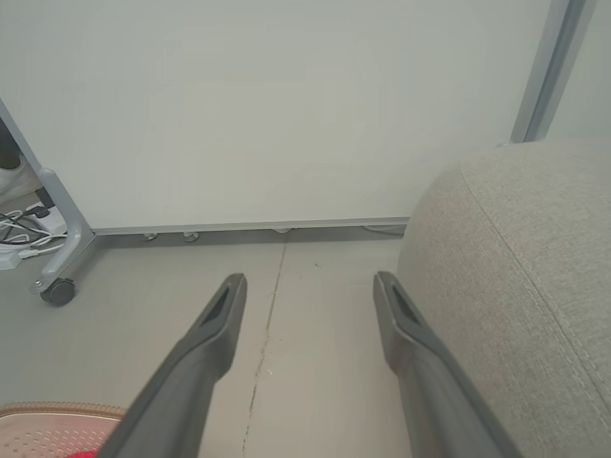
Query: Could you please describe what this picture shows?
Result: Two grey gripper fingers reach over a pale floor with a crack or seam in it, facing a whitish panel, with a rounded beige fabric-covered object on the right, a wheeled frame and cables on the left, and part of a pinkish basket-like item at the lower left.
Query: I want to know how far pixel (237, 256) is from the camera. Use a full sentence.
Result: Relative to the camera, pixel (237, 256) sits at a depth of 708 millimetres.
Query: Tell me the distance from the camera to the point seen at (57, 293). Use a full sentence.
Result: Seen from the camera, the point seen at (57, 293) lies at a depth of 623 millimetres.
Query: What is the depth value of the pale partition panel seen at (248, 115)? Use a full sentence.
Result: From the lens, the pale partition panel seen at (248, 115) is about 551 millimetres away.
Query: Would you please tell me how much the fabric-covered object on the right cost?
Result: Sorry, the photo can't tell me that.
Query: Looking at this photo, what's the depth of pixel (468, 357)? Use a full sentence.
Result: Pixel (468, 357) is at a depth of 217 millimetres.
